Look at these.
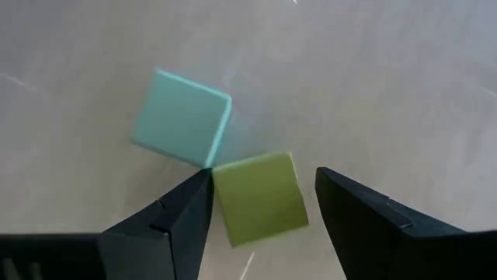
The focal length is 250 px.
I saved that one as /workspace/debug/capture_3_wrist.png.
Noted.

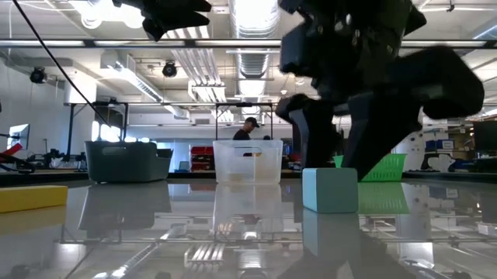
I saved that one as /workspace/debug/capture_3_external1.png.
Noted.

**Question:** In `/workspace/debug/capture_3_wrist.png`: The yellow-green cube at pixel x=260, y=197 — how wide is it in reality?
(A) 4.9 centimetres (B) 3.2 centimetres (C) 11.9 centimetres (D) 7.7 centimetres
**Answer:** B

